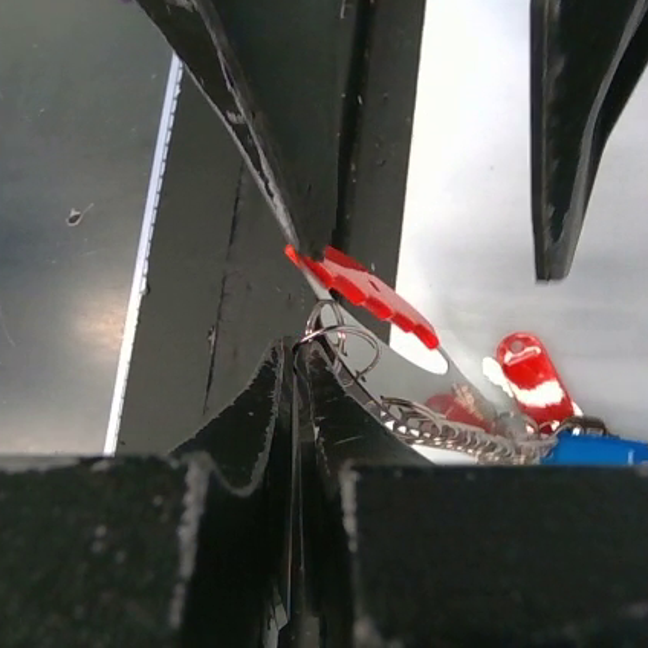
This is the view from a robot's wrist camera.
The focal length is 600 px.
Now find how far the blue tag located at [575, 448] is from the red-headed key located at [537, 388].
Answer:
Looks like 3.1 cm.
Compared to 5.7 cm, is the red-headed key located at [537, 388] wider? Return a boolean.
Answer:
false
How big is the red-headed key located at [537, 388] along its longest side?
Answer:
Approximately 4.6 cm.
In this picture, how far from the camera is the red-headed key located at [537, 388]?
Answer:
Maybe 28.2 cm.
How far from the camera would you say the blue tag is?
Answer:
Approximately 26.5 cm.
